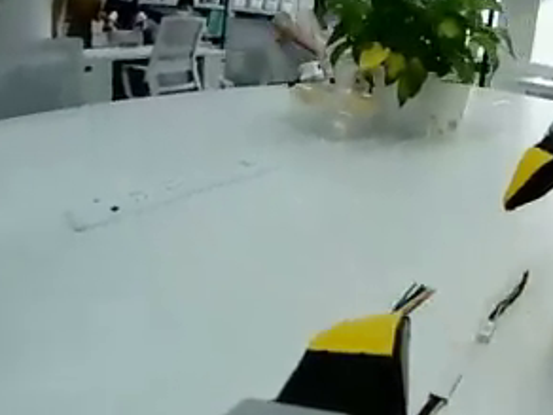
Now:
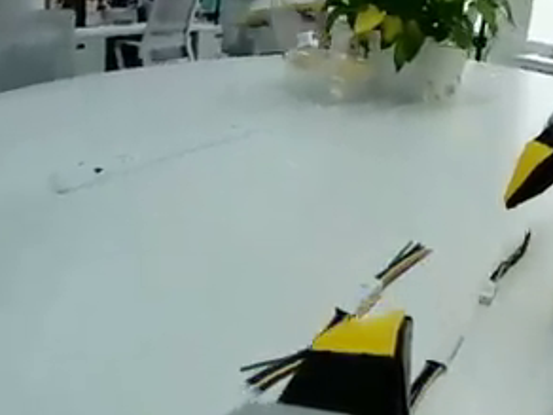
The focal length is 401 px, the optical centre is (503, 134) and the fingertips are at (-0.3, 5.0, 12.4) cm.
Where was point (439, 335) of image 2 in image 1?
[440, 370]
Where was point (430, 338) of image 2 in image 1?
[432, 374]
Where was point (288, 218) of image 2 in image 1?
[299, 259]
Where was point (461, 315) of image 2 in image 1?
[461, 352]
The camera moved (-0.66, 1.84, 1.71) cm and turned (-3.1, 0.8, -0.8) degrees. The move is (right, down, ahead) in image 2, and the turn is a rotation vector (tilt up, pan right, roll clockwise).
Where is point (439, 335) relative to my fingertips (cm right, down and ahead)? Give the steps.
Match in image 1: (440, 370)
Lens distortion: too large to triangulate
Depth by eye ≈ 18.8 cm
Right of the camera ≈ -3.3 cm
Down from the camera ≈ 10.4 cm
From the fingertips = (right, down, depth) − fingertips = (-3.3, 10.4, 18.8) − (-0.3, 5.0, 12.4) = (-3.0, 5.4, 6.4) cm
Between the fingers? no
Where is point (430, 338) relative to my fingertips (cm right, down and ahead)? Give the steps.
Match in image 1: (432, 374)
Lens distortion: too large to triangulate
Depth by eye ≈ 18.6 cm
Right of the camera ≈ -3.7 cm
Down from the camera ≈ 10.5 cm
From the fingertips = (right, down, depth) − fingertips = (-3.7, 10.5, 18.6) − (-0.3, 5.0, 12.4) = (-3.4, 5.5, 6.2) cm
Between the fingers? no
